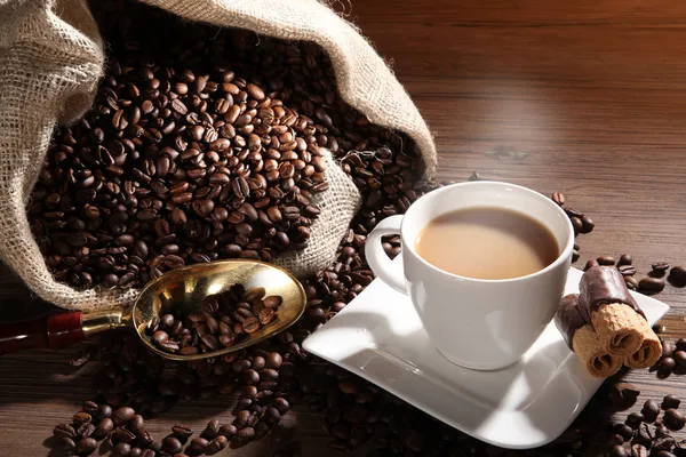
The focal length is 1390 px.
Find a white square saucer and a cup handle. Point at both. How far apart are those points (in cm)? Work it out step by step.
White square saucer: pixel (457, 389), depth ~ 69.1 cm
Cup handle: pixel (382, 258), depth ~ 73.5 cm
Difference in the image plane ~ 7.4 cm
Depth difference = 73.5 - 69.1 = 4.4 cm
Straight-line distance = sqrt(difference in the image plane**2 + depth difference**2) = sqrt(7.4**2 + 4.4**2) = 8.6 cm
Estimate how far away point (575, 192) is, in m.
0.864
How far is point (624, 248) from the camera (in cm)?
80.9
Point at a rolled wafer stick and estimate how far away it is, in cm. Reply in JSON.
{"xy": [611, 311], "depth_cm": 67.2}
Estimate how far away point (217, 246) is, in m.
0.780
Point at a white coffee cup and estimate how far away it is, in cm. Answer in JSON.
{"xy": [470, 301], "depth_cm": 66.0}
